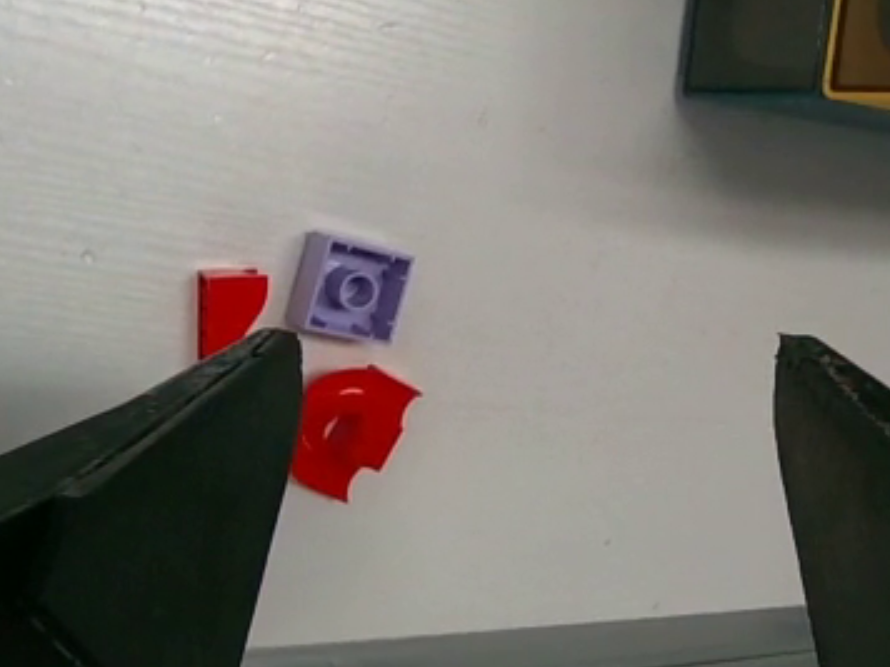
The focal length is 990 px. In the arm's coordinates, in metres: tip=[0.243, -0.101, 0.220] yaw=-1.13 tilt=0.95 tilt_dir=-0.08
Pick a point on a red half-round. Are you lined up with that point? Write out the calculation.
Red half-round: pixel (351, 428)
Going straight down, the gripper lands at: (196, 244)
Gap right in the image ≈ 0.047 m
Gap up in the image ≈ -0.066 m
Image right, in the arm's axes = (cos(yaw), sin(yaw)) = (cos(-1.13), sin(-1.13)) = (0.427, -0.904)
Image up, in the arm's axes = (-sin(yaw), cos(yaw)) = (0.904, 0.427)
Move = gap right × image right + gap up × image up = 0.047 × (0.427, -0.904) + (-0.066) × (0.904, 0.427) = (-0.040, -0.071) m
Target = tip + move = (0.243, -0.101) + (-0.040, -0.071) = (0.203, -0.172) m
Distance to move = √((-0.040)² + (-0.071)²) = 0.081 m
Lined up (within 0.02 m)? 0.081 ≥ 0.02, so no
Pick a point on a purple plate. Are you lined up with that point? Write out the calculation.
Purple plate: pixel (351, 288)
Going straight down, the gripper lands at: (196, 244)
Gap right in the image ≈ 0.047 m
Gap up in the image ≈ -0.017 m
Image right, in the arm's axes = (cos(yaw), sin(yaw)) = (cos(-1.13), sin(-1.13)) = (0.427, -0.904)
Image up, in the arm's axes = (-sin(yaw), cos(yaw)) = (0.904, 0.427)
Move = gap right × image right + gap up × image up = 0.047 × (0.427, -0.904) + (-0.017) × (0.904, 0.427) = (0.005, -0.050) m
Target = tip + move = (0.243, -0.101) + (0.005, -0.050) = (0.248, -0.151) m
Distance to move = √(0.005² + (-0.050)²) = 0.050 m
Lined up (within 0.02 m)? 0.050 ≥ 0.02, so no
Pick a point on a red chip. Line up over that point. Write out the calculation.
Red chip: pixel (231, 306)
Going straight down, the gripper lands at: (196, 244)
Gap right in the image ≈ 0.007 m
Gap up in the image ≈ -0.019 m
Image right, in the arm's axes = (cos(yaw), sin(yaw)) = (cos(-1.13), sin(-1.13)) = (0.427, -0.904)
Image up, in the arm's axes = (-sin(yaw), cos(yaw)) = (0.904, 0.427)
Move = gap right × image right + gap up × image up = 0.007 × (0.427, -0.904) + (-0.019) × (0.904, 0.427) = (-0.014, -0.014) m
Target = tip + move = (0.243, -0.101) + (-0.014, -0.014) = (0.229, -0.115) m
Distance to move = √((-0.014)² + (-0.014)²) = 0.01980 m
Already lined up (within 0.02 m)? 0.01980 < 0.02, so yes
